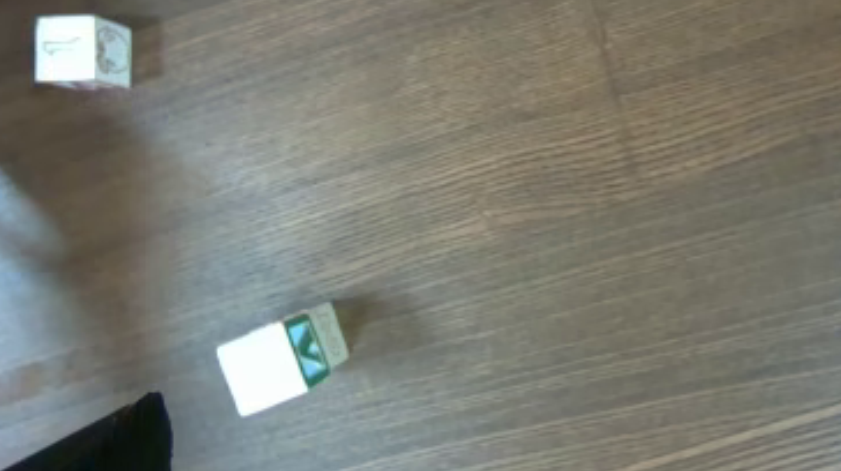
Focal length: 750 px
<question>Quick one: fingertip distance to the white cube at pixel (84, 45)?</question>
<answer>33.9 cm</answer>
